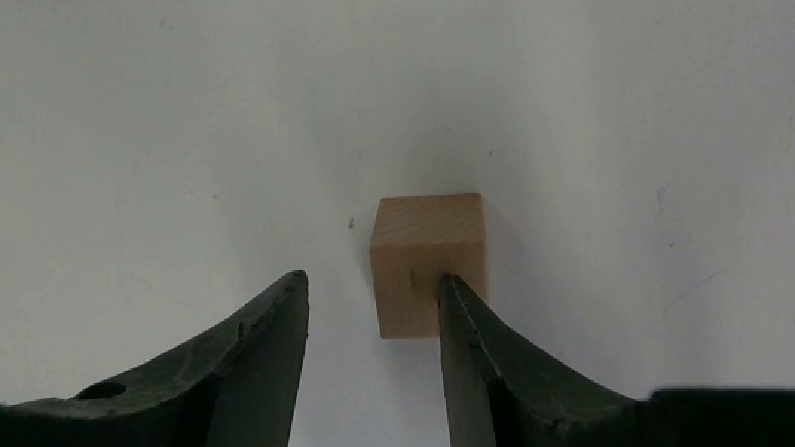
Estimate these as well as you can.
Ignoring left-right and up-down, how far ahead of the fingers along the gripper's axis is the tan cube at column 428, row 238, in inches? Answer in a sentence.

Projected onto the approach axis, the distance from the fingertips to the tan cube at column 428, row 238 comes to 0.4 in.

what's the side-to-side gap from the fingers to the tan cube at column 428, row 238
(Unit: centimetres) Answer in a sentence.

The horizontal offset in the image from the tool tip to the tan cube at column 428, row 238 is 1.4 cm right.

